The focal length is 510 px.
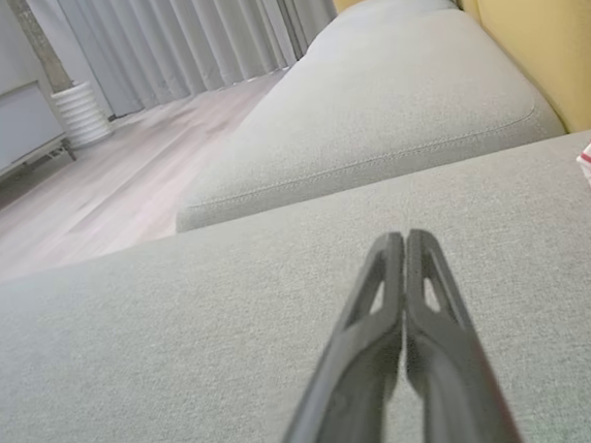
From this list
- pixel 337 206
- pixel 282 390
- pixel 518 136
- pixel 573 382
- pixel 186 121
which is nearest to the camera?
pixel 573 382

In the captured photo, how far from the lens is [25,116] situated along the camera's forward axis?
9.690 feet

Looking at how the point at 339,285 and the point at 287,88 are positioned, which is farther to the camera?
the point at 287,88

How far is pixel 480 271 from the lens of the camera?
0.915 feet

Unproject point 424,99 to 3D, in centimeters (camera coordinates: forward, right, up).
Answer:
(69.2, 17.9, 17.1)

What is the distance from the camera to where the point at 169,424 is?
0.28 m

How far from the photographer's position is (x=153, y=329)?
1.219 feet

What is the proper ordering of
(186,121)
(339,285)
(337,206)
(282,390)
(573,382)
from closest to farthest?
1. (573,382)
2. (282,390)
3. (339,285)
4. (337,206)
5. (186,121)

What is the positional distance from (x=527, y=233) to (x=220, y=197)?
0.50m

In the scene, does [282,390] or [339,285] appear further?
[339,285]

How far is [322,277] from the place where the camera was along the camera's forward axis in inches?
13.40

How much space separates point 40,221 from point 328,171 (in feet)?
6.33

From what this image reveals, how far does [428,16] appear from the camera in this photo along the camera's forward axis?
55.20 inches

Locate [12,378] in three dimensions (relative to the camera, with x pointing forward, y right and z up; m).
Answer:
(0.392, -0.190, -0.108)

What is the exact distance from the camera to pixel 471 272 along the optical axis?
0.28m

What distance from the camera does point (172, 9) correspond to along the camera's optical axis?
3.79 m

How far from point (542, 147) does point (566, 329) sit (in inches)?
9.56

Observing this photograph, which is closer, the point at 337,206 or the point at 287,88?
the point at 337,206

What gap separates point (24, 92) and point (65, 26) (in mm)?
1135

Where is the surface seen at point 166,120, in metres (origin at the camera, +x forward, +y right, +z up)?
(3.430, -0.793, 0.644)

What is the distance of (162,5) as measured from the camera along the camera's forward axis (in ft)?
12.41

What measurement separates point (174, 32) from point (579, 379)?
13.286ft

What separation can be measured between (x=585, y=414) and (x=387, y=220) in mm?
215
